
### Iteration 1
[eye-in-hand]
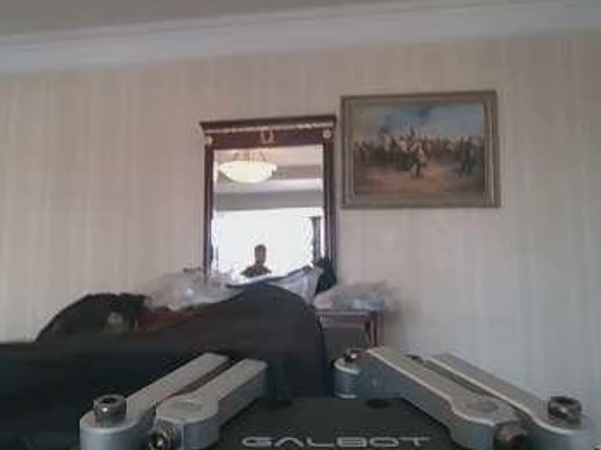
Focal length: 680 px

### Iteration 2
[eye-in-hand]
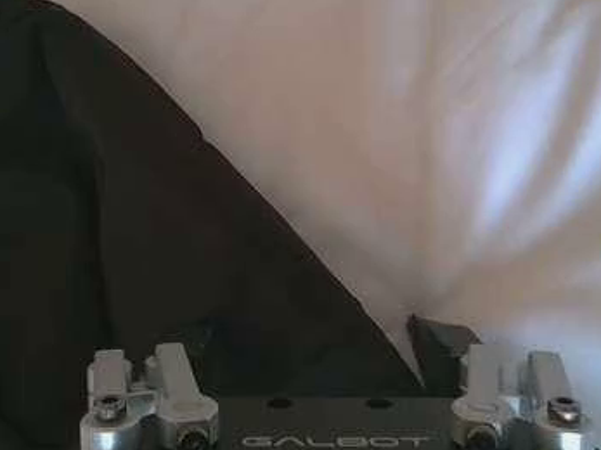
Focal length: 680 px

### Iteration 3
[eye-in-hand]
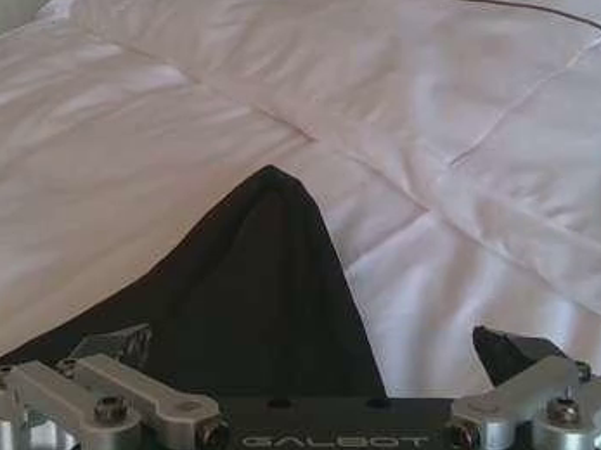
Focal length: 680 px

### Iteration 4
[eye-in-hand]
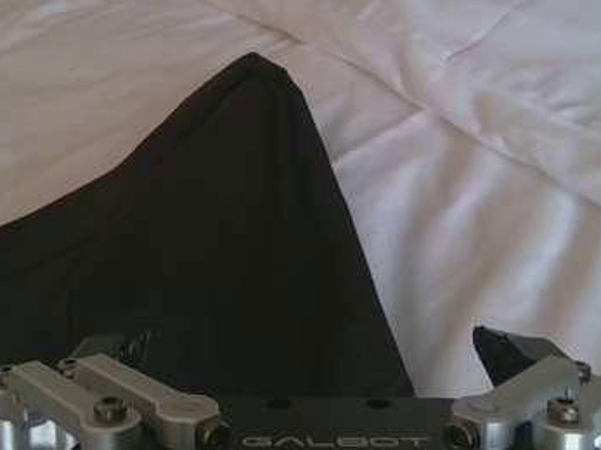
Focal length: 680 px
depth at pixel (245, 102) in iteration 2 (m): 0.29
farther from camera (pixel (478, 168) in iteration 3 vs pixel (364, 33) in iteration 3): pixel (364, 33) in iteration 3
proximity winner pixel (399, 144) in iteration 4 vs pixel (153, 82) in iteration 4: pixel (399, 144) in iteration 4
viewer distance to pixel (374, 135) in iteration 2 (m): 0.25
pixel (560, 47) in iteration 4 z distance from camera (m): 0.39
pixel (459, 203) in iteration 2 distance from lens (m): 0.22
